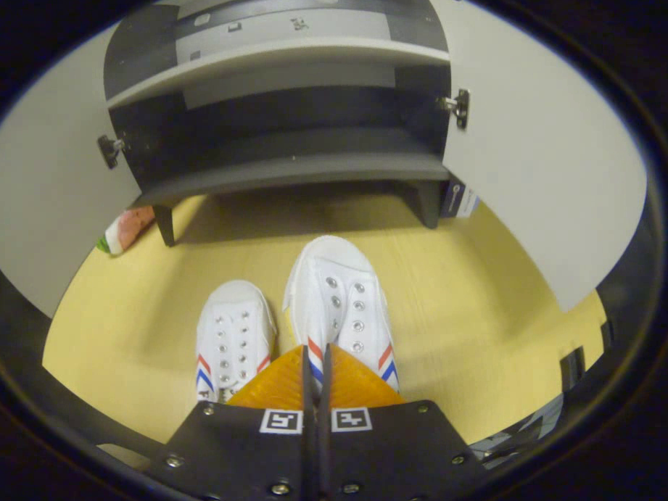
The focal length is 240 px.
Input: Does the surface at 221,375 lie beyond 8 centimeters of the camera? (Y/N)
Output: Y
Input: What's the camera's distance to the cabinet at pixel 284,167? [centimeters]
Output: 29.5 centimeters
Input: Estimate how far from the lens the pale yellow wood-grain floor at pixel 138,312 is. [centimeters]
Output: 26.7 centimeters
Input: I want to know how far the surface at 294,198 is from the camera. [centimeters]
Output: 46.4 centimeters
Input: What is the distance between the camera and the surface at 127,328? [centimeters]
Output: 24.3 centimeters
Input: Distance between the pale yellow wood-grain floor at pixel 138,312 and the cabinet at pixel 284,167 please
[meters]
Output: 0.353 meters
